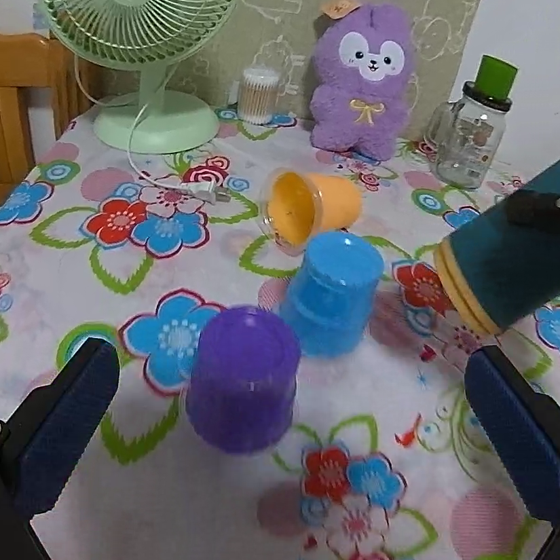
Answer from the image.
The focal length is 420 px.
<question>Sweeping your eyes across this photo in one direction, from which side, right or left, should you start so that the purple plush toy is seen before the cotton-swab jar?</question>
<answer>Right.</answer>
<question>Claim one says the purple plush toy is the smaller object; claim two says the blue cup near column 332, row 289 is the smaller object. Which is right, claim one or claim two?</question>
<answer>Claim two.</answer>
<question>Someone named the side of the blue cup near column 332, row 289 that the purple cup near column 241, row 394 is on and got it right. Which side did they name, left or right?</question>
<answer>Left.</answer>
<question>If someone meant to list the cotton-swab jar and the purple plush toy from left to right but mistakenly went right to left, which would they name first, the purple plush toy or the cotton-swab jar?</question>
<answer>The purple plush toy.</answer>
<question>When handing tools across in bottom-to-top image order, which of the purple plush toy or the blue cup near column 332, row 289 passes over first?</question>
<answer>The blue cup.</answer>
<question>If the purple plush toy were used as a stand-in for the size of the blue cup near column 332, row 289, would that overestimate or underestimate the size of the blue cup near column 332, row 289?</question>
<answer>Overestimate.</answer>
